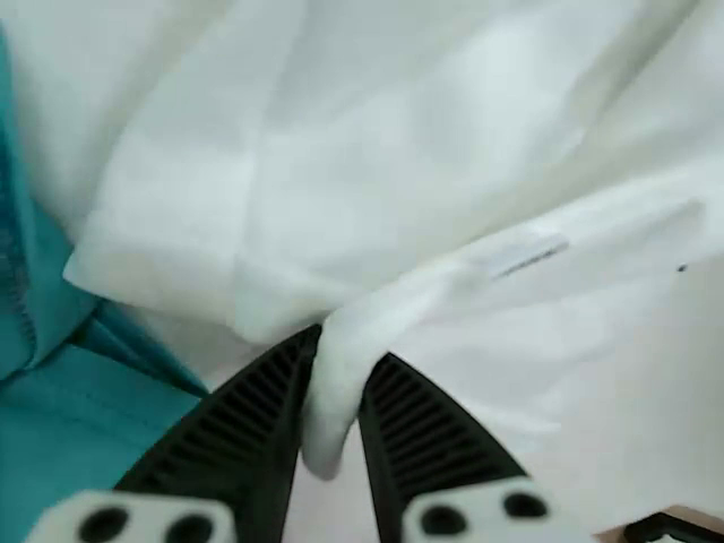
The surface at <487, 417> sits 17.2 cm from the camera.
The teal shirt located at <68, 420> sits 14.5 cm from the camera.
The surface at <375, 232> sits 14.1 cm from the camera.
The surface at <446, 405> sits 11.0 cm from the camera.
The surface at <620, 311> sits 15.4 cm from the camera.
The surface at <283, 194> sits 13.7 cm from the camera.
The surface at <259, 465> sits 9.4 cm from the camera.
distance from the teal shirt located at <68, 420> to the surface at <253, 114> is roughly 10.1 cm
